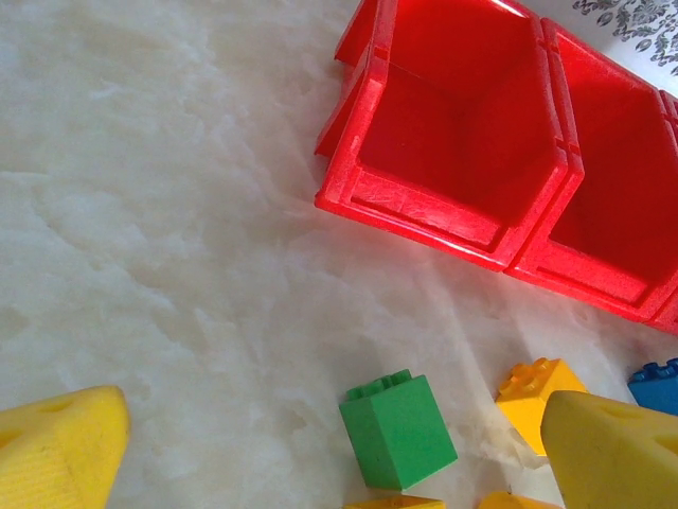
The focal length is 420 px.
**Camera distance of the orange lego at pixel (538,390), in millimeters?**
roughly 215 mm

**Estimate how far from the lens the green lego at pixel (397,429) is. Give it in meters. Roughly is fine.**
roughly 0.17 m

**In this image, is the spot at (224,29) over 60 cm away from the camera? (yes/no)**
no

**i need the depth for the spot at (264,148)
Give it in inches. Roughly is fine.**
roughly 10 in

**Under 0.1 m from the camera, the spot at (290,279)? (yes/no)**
no

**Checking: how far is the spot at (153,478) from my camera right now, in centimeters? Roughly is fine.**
roughly 16 cm

